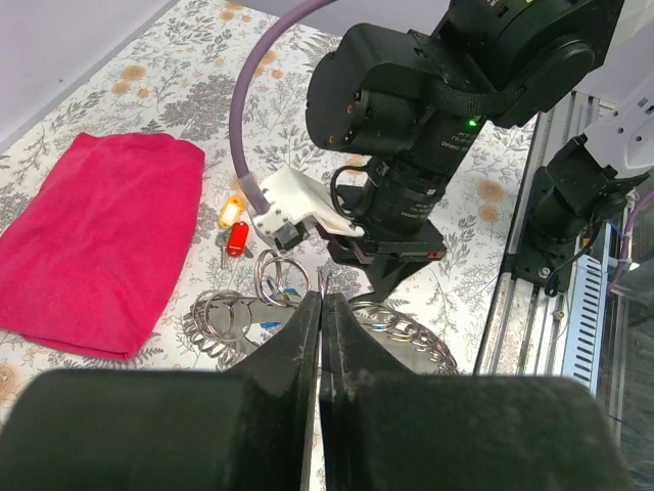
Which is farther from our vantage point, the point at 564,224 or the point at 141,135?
the point at 141,135

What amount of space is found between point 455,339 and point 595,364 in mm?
166

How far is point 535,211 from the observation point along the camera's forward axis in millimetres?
531

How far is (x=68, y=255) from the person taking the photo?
47.3cm

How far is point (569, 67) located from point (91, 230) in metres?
0.515

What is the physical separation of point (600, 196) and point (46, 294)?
626mm

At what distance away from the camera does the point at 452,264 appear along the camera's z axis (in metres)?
0.515

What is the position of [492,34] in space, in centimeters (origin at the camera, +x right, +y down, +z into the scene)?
(8.9, -11.8, 21.5)

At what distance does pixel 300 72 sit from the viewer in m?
0.684

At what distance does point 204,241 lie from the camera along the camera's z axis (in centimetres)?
51.0

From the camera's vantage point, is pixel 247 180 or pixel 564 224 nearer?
pixel 247 180

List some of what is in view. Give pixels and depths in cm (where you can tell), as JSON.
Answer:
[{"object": "coiled silver keyring", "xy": [277, 278]}, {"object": "floral table", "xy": [123, 92], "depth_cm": 63.6}]

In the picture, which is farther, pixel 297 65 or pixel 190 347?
pixel 297 65

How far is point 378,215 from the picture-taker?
299 mm

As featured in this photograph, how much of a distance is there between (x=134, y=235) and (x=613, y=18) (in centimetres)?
49.4

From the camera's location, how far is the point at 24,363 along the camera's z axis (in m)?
0.426

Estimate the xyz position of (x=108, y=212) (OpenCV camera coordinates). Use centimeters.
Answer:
(-28.1, -4.9, 50.2)

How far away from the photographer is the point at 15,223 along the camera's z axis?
0.490m
